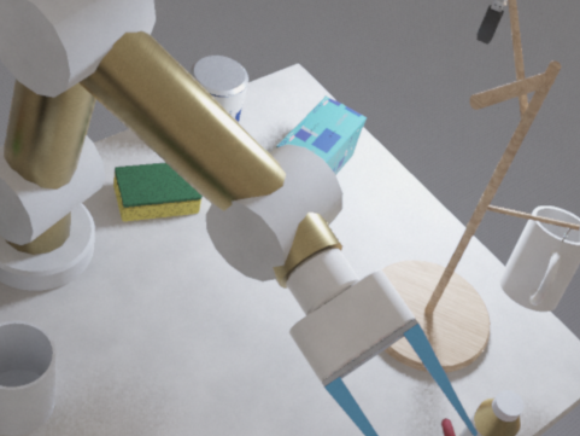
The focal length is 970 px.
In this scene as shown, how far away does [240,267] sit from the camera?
999 mm

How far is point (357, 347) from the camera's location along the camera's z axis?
930 mm

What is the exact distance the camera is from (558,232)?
1.083 meters

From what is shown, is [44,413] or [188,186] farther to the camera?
[188,186]

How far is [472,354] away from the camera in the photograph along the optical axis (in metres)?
1.144

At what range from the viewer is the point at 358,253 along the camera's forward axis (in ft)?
4.038

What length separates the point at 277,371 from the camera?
3.597 feet

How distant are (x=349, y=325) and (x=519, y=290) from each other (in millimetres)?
232

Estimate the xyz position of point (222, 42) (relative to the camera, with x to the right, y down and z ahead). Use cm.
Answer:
(-18.2, -47.2, 261.1)

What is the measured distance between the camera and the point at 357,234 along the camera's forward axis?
1.250m

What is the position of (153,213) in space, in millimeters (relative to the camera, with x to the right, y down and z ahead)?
(-167, -6, 1194)

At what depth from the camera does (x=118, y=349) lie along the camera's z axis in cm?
107.6

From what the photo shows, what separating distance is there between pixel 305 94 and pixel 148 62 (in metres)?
0.563

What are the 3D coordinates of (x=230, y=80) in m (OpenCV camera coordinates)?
(-0.075, -0.175, 1.229)

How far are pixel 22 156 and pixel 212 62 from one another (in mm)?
352

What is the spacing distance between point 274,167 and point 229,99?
0.289 m

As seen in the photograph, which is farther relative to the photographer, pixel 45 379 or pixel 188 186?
pixel 188 186

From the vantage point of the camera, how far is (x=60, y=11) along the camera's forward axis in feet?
2.607

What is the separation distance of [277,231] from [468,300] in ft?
1.188

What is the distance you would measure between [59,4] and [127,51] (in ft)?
0.249
